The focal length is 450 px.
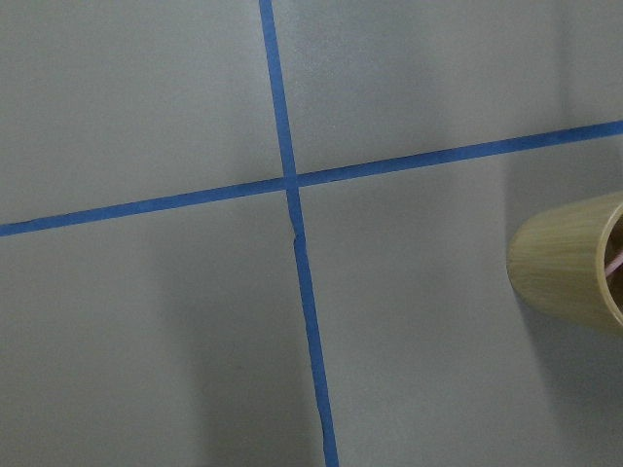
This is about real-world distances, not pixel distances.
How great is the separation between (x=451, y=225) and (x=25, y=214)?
347 millimetres

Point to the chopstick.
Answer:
[613,265]

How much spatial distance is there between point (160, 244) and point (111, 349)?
95mm

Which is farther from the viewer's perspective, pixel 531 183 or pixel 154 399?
pixel 154 399

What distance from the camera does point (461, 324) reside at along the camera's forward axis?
0.34 m

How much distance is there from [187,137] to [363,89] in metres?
0.15

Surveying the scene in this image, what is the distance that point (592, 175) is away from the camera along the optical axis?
335 mm

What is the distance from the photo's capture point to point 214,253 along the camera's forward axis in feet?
1.18

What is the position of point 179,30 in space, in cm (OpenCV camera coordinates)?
(-10.9, -16.4, 36.7)

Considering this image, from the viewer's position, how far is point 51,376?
37.1cm

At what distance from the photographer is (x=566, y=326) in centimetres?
33.5

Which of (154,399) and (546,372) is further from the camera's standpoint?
(154,399)

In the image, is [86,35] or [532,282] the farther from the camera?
[86,35]

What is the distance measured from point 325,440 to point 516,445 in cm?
14.3

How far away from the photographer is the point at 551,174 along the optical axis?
33.8 cm

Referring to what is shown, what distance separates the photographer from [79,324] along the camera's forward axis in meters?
0.37

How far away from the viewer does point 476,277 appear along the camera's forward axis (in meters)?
0.34

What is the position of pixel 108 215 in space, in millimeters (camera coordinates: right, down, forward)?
(-167, -14, 369)
